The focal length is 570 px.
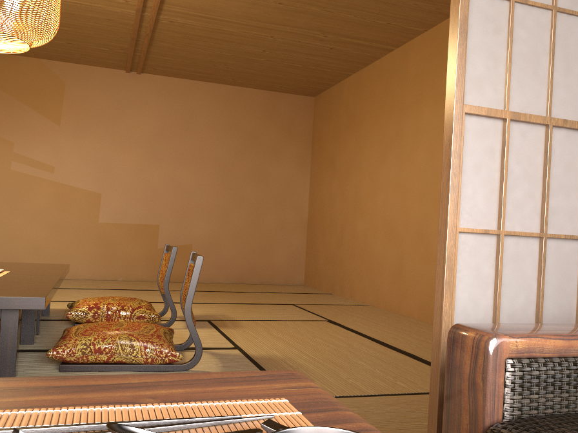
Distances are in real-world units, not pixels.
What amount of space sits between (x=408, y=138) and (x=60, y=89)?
4.05m

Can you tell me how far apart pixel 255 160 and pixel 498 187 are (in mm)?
5024

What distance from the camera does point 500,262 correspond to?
142 centimetres

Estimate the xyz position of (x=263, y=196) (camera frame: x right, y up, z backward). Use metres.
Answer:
(-0.33, 0.26, -7.38)

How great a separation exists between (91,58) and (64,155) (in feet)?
3.77

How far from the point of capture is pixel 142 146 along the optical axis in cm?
692

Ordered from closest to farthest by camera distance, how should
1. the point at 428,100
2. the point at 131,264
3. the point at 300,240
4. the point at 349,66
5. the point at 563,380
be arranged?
1. the point at 563,380
2. the point at 428,100
3. the point at 349,66
4. the point at 131,264
5. the point at 300,240

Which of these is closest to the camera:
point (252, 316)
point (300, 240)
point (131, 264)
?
point (252, 316)

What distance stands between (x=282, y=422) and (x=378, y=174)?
5.30 metres

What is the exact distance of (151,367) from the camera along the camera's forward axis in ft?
8.62

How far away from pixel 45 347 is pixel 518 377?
8.85 ft

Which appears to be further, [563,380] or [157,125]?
[157,125]

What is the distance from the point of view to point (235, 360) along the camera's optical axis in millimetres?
2944

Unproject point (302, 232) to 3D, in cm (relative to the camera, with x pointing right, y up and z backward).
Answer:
(18, -21, -754)

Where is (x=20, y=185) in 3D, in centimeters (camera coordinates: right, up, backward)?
(-302, 35, -650)

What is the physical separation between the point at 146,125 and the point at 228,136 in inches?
39.6

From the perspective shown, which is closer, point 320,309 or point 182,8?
point 182,8

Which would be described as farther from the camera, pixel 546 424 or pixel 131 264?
pixel 131 264

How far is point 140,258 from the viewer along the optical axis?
272 inches

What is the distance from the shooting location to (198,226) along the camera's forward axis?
7.12 metres

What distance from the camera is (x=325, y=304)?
18.2ft

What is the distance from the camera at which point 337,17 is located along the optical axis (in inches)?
190

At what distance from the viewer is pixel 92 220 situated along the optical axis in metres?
6.73
